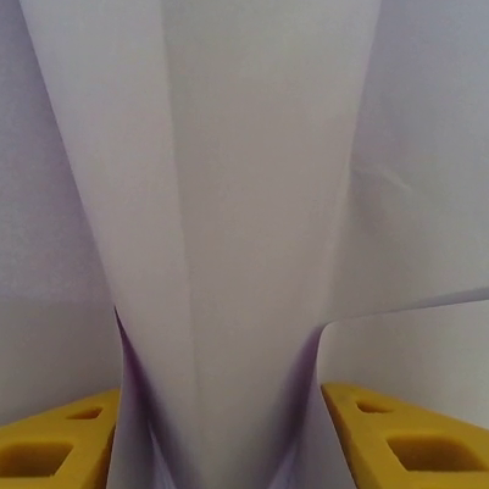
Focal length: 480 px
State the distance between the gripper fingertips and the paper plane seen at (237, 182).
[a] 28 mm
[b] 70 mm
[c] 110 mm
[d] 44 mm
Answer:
d
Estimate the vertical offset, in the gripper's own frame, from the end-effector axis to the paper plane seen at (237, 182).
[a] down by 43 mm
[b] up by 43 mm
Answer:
b
